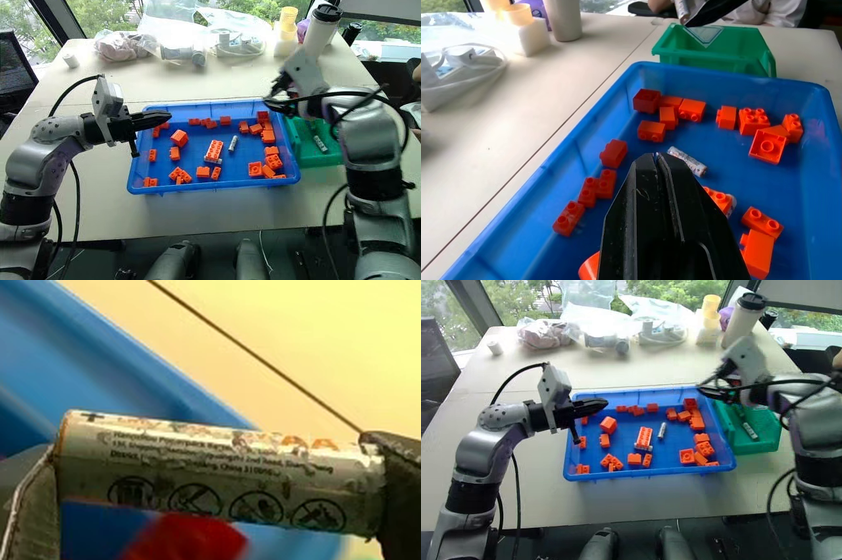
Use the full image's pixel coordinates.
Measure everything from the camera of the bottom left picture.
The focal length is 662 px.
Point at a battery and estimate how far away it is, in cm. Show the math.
Pixel: (223, 472)
Endpoints: (53, 452), (383, 492)
Size in pixels = sqrt((383 - 53)^2 + (492 - 452)^2) = 332 px
Physical size ≈ 4.8 cm
Depth = focal length * physical size / size in pixels = 662 * 4.8 / 332 = 9.6 cm
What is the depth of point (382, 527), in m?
0.09
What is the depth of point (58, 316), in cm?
19.3
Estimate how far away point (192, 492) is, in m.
0.10
